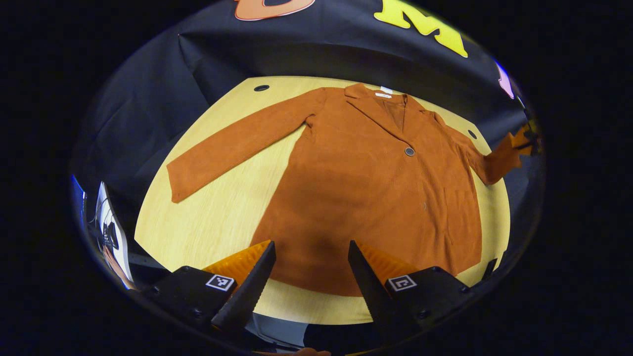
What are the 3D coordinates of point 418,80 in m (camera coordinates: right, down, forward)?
(0.354, -0.383, 0.341)

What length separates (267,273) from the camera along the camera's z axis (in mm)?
111

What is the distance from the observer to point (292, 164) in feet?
0.894

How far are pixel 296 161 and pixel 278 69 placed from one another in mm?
485

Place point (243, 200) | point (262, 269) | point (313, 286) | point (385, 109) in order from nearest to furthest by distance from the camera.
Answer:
point (262, 269) < point (313, 286) < point (243, 200) < point (385, 109)

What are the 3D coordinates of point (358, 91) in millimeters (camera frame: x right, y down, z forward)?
(134, -305, 397)

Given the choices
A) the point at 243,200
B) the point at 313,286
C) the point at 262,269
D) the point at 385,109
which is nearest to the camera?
the point at 262,269

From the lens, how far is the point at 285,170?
10.48 inches

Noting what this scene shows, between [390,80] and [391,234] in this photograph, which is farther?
[390,80]

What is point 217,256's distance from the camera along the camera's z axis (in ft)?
0.610

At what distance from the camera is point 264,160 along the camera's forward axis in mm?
281

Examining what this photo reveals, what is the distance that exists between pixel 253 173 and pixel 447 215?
1.239 ft

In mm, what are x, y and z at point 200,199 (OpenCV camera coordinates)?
(-210, 40, 234)

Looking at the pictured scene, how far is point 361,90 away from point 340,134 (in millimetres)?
236

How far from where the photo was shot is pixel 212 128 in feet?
1.092

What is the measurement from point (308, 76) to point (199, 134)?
451 mm

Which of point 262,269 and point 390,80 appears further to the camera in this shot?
point 390,80

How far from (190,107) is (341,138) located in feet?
2.249

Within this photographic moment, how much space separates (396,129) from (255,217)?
36.4 cm

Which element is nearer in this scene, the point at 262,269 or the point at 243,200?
the point at 262,269

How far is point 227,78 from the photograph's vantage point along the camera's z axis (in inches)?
18.39

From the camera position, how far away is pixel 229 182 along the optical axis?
25.6cm

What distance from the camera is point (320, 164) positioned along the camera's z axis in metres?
0.273
